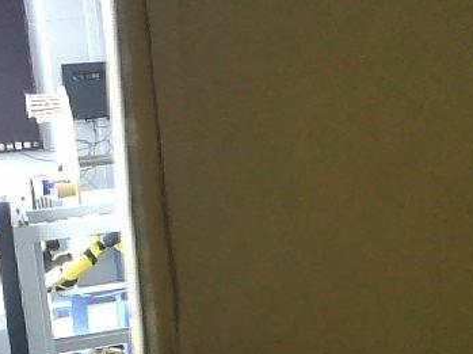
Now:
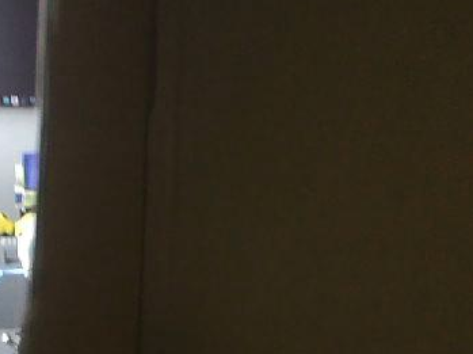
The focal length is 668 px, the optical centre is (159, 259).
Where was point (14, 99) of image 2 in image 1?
out of view
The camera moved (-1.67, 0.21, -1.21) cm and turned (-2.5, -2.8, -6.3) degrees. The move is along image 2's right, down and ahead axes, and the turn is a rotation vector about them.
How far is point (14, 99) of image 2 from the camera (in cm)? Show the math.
Match in image 1: out of view, so can't triangulate
Depth by eye ≈ 512.6 cm
